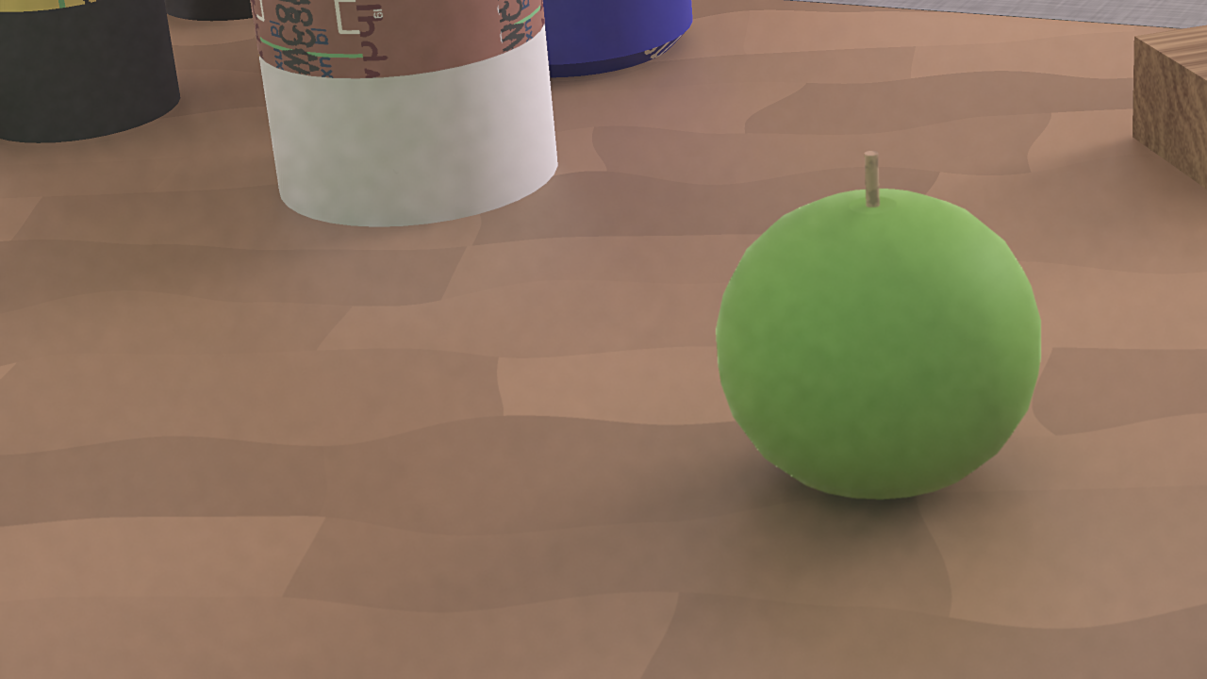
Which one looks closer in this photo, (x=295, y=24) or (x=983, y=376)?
(x=983, y=376)

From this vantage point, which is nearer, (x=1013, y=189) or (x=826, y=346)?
(x=826, y=346)

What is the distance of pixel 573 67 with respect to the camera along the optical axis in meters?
0.672

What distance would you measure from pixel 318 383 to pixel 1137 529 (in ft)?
0.601

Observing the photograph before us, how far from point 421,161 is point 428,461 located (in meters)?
0.134

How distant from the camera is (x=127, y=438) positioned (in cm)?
47.7

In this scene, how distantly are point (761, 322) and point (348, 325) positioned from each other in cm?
14.6

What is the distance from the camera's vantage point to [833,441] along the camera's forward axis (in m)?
0.402

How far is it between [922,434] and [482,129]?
0.679ft

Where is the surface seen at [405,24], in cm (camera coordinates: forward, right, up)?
(55.5, -4.9, 7.8)

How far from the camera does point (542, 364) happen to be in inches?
19.44

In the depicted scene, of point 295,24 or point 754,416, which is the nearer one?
point 754,416

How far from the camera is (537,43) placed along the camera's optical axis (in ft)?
1.915

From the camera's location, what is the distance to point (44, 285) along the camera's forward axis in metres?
0.560

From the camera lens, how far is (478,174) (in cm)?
57.6

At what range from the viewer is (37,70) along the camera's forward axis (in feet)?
2.137

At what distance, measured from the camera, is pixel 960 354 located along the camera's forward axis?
39.6 centimetres

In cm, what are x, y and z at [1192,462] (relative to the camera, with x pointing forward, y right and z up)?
(43.0, 11.3, -2.4)

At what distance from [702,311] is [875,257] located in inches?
4.60

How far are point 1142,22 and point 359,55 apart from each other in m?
0.257

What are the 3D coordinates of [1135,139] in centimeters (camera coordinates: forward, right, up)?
(59.1, 14.0, 5.3)
